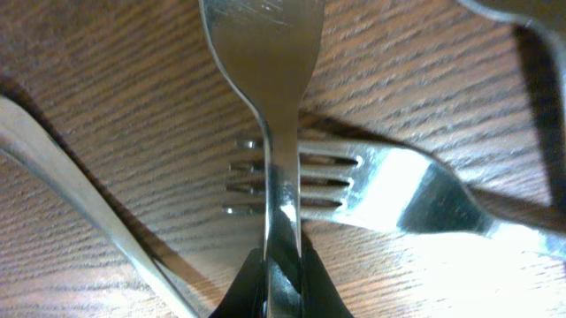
> I'd like the distance from the camera to the surface at (131,109). (in cm) A rough figure will do.
~8 centimeters
> Guess how far the surface at (82,152) is from the lens. (in cm) A rough figure will do.
~9 centimeters
> Give me the depth of the surface at (474,224). (in cm) A rough figure will do.
~9 centimeters
